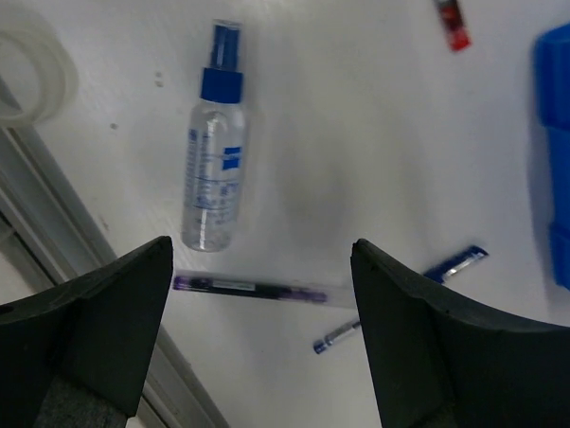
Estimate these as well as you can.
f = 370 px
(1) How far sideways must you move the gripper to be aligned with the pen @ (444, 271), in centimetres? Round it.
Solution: right 13
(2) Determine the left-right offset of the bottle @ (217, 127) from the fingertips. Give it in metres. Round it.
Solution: left 0.03
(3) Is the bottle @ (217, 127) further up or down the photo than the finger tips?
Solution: up
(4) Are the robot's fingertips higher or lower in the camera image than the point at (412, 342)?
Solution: higher
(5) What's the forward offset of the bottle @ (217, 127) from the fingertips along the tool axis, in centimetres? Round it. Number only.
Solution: 8
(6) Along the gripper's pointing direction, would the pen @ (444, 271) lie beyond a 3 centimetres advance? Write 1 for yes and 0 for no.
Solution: 1
